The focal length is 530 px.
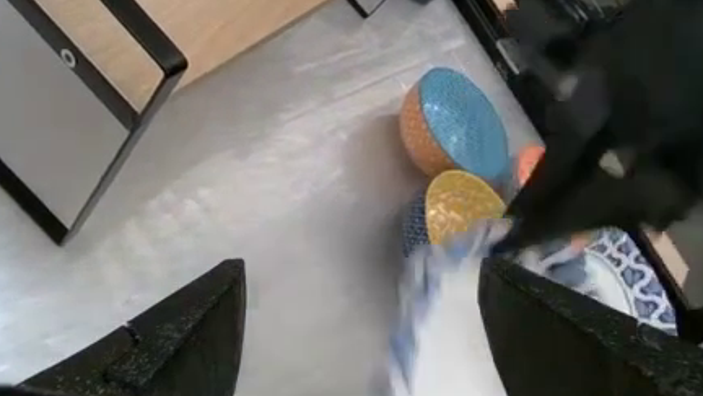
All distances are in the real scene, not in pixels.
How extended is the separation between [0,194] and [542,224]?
0.291 meters

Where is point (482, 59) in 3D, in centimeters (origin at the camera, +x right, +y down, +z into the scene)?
(17.5, -18.7, 72.3)

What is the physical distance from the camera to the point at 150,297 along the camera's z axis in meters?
0.316

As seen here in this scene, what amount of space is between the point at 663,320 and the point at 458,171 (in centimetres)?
38.3

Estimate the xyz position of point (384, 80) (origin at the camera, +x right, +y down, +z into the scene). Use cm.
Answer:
(3.4, -12.4, 56.1)

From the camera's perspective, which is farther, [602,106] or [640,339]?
[602,106]

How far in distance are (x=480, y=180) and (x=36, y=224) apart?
15.04 inches

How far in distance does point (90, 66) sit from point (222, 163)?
0.197m

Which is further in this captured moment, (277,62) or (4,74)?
(277,62)

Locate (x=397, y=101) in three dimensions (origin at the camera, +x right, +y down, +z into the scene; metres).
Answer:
(0.048, -0.101, 0.560)

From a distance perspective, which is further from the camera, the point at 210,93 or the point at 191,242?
the point at 210,93

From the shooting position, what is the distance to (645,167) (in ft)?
0.776

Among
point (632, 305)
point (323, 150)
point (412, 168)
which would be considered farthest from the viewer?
point (632, 305)

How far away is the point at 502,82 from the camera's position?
0.734 meters

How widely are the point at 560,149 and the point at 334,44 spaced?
12.99 inches

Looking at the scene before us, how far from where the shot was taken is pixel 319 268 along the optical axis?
1.338 feet

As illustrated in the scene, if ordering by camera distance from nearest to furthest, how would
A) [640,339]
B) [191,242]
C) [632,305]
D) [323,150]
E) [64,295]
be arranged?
[640,339] → [64,295] → [191,242] → [323,150] → [632,305]

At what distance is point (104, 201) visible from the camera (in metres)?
0.321

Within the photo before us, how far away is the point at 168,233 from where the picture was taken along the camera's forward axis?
0.340 meters

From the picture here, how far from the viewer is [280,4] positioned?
0.275 m

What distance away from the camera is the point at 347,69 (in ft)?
1.733

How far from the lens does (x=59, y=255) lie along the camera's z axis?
0.958 feet

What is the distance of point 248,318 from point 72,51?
21.4 cm
